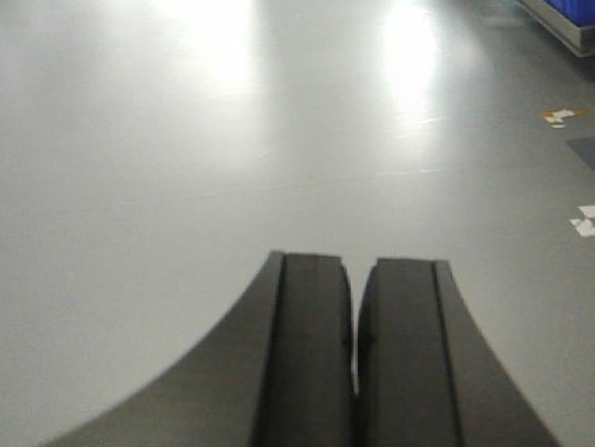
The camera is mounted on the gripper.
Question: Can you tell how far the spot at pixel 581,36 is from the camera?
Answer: 2.10 m.

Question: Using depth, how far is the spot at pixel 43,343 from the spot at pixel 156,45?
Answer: 1.58 m.

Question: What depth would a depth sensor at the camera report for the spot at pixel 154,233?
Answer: 1.74 m.

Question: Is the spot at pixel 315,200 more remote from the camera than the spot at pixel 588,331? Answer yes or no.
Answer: Yes.

